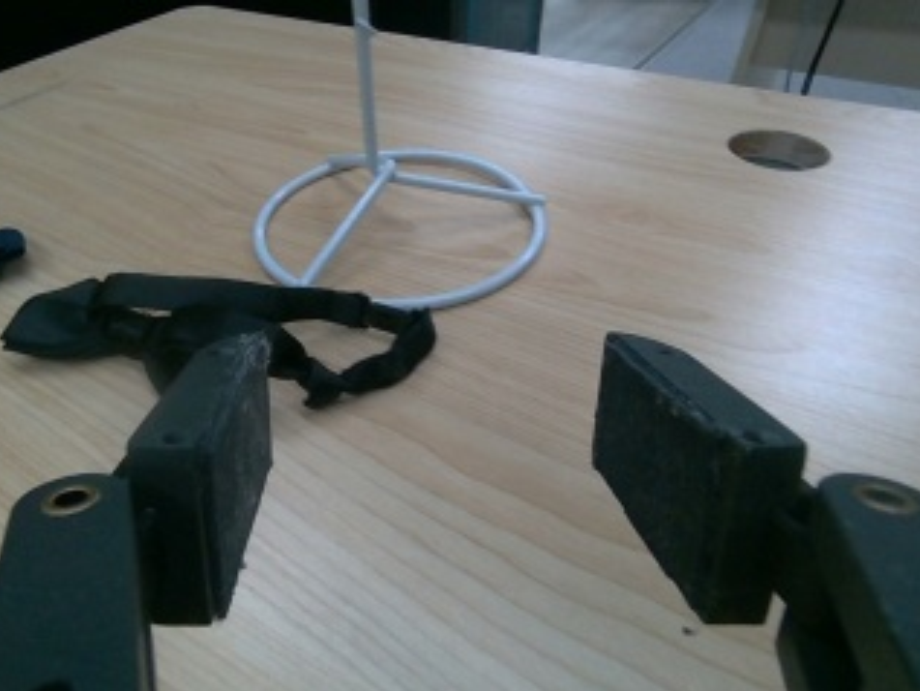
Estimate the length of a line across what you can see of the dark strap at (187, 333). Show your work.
Actual size: about 15.6 cm
Edge pixels: (15, 314), (418, 359)
Size in pixels = sqrt((418 - 15)^2 + (359 - 314)^2) = 406 px
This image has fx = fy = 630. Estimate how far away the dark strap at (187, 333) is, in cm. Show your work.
Depth = focal length * actual size / size in pixels = 630 * 15.6 / 406 = 24.2 cm
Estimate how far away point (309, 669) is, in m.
0.156
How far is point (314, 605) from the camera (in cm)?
16.7
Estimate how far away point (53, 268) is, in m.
0.292
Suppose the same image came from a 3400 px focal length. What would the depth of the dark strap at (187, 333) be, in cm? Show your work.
Depth = focal length * actual size / size in pixels = 3400 * 15.6 / 406 = 130.6 cm
